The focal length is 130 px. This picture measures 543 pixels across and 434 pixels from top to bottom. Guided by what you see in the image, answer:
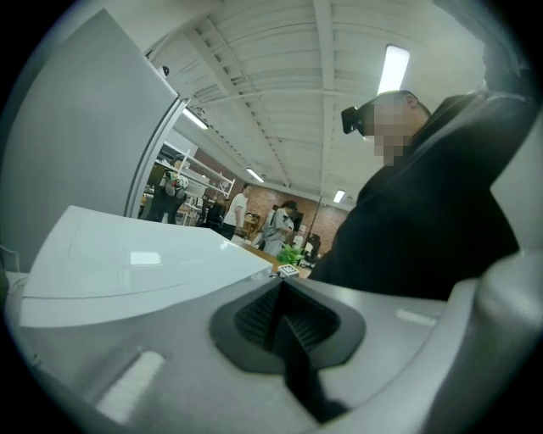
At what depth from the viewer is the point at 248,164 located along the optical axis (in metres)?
4.261

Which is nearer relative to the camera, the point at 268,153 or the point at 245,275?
the point at 245,275

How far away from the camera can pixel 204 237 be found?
0.341 m

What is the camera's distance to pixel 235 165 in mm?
4152

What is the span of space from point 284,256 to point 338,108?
6.400 ft

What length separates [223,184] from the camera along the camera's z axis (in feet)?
12.405

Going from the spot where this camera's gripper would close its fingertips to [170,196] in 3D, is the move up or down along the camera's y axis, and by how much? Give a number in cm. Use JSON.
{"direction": "up", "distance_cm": 31.3}

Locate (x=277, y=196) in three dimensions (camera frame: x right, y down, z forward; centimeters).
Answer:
(6.8, -70.5, 456.6)

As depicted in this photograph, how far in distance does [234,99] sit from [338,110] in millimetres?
1544

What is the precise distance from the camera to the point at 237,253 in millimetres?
331

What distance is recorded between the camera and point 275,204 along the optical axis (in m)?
4.547

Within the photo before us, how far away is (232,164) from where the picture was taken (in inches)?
159.37

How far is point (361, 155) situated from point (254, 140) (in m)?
2.410

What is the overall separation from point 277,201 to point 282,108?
10.135 ft

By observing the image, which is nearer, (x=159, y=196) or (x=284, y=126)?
(x=159, y=196)

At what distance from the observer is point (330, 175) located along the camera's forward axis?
332.2cm

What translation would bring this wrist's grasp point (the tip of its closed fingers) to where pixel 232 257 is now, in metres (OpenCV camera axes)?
(-0.115, 0.048, 0.186)

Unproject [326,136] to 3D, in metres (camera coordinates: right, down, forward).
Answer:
(0.797, -1.258, 1.779)

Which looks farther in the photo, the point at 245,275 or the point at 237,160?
the point at 237,160

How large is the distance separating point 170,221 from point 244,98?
2257 mm

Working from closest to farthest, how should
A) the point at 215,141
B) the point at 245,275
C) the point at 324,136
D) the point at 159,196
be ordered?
the point at 245,275
the point at 159,196
the point at 324,136
the point at 215,141

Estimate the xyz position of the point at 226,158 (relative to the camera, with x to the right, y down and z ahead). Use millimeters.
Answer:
(-1587, -1848, 3812)

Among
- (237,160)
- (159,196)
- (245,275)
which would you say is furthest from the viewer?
(237,160)

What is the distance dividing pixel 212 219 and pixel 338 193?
3112mm

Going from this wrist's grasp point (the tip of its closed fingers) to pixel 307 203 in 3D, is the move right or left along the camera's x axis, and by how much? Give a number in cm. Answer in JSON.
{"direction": "right", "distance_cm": 109.1}

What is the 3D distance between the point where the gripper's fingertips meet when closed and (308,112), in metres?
2.243

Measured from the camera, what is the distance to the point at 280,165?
3697mm
